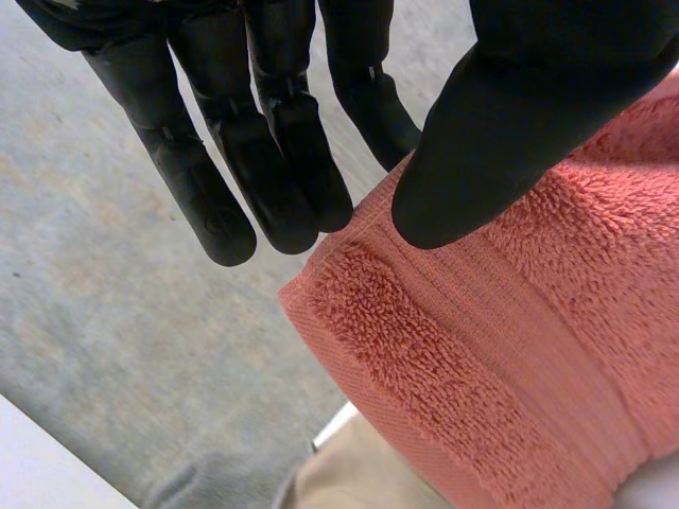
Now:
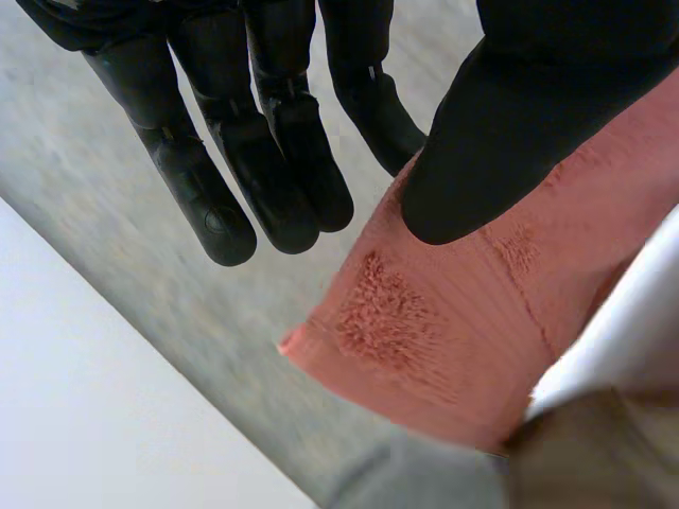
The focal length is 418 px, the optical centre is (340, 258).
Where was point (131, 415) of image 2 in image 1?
out of view
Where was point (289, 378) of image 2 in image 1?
[136, 399]
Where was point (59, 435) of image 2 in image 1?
out of view
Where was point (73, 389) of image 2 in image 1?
out of view
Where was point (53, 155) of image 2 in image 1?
out of view
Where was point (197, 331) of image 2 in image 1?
[34, 354]
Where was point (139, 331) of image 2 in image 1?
out of view
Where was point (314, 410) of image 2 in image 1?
[163, 431]
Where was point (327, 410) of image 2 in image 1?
[176, 430]
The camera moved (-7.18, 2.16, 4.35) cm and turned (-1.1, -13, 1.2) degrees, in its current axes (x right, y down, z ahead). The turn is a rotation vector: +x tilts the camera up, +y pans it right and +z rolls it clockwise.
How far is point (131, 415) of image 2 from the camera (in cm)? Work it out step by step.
In image 1: out of view, so can't triangulate
Estimated depth ~ 47.9 cm
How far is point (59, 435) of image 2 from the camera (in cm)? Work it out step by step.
In image 1: out of view, so can't triangulate
Estimated depth ~ 42.4 cm
